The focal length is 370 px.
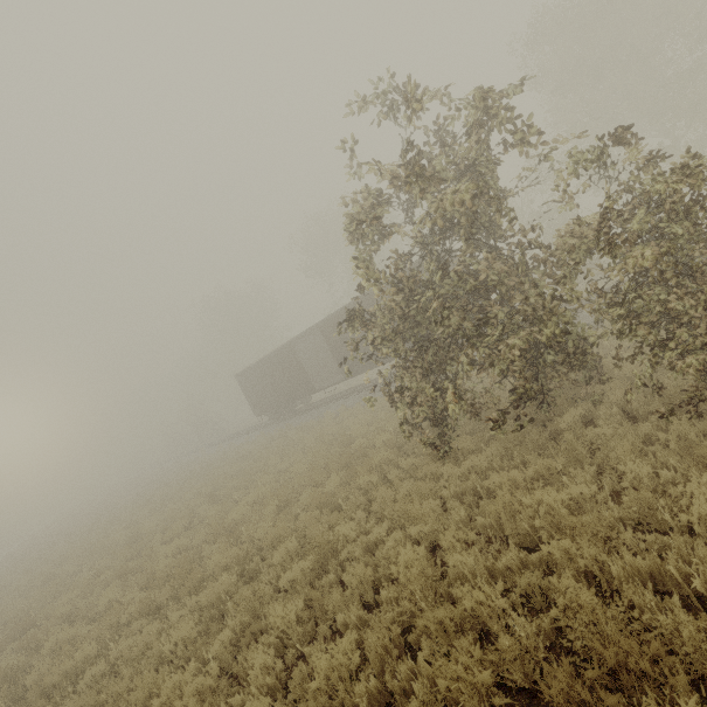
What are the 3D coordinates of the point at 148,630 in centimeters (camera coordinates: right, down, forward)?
(-407, 551, 756)

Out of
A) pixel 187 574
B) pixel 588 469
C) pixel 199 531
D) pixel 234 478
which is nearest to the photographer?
pixel 588 469

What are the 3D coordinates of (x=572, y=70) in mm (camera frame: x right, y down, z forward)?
(12601, -16315, 21213)

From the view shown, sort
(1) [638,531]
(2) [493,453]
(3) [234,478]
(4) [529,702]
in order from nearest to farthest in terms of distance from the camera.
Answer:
(4) [529,702] < (1) [638,531] < (2) [493,453] < (3) [234,478]

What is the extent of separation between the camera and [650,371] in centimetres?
541

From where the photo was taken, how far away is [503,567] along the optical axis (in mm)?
4853

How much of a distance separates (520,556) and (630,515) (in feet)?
4.59

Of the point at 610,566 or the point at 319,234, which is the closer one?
the point at 610,566

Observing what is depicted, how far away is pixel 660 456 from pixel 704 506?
4.15 feet

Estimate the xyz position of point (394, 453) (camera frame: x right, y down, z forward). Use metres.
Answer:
(1.12, 2.74, 10.20)

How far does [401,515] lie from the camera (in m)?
7.05

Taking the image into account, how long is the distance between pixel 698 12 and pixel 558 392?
2245 centimetres

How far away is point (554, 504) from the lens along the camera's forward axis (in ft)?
16.2

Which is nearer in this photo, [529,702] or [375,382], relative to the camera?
[529,702]

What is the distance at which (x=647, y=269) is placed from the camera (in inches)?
217

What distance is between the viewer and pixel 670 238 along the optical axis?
16.1 ft

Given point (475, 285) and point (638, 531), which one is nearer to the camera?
point (638, 531)

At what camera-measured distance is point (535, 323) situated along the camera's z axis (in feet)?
22.1

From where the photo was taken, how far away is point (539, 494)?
17.0 ft

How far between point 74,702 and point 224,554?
331 centimetres

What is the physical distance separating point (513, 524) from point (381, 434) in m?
6.49

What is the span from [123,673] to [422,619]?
5810 millimetres
